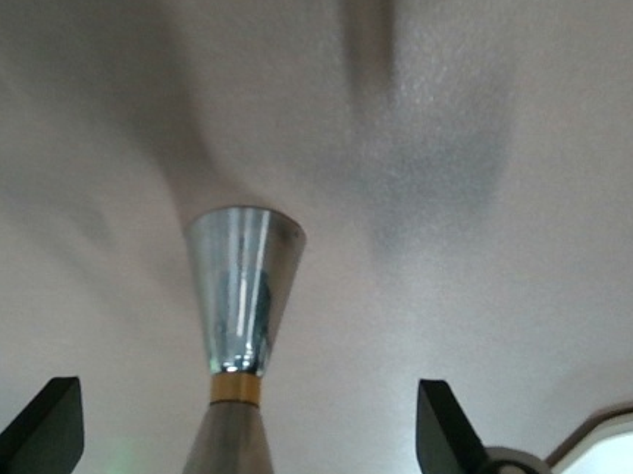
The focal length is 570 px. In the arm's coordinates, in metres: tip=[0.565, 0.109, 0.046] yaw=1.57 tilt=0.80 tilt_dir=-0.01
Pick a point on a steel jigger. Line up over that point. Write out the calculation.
Steel jigger: pixel (240, 305)
Spot straight below the gripper: (254, 255)
Gap right in the image: about -0.003 m
Gap up in the image: about 0.015 m, ignoring height (the point only appears below the landing spot because of the viewpoint)
Image right, in the arm's axes = (cos(yaw), sin(yaw)) = (cos(1.57), sin(1.57)) = (0.001, 1.000)
Image up, in the arm's axes = (-sin(yaw), cos(yaw)) = (-1.000, 0.001)
Move = gap right * image right + gap up * image up = -0.003 * (0.001, 1.000) + 0.015 * (-1.000, 0.001) = (-0.015, -0.003) m
New position = tip + move = (0.565, 0.109) + (-0.015, -0.003) = (0.550, 0.106) m
Length of the move = sqrt((-0.015)^2 + (-0.003)^2) = 0.015 m
Lined up to begin with (within 0.02 m)? 0.015 < 0.02, so yes
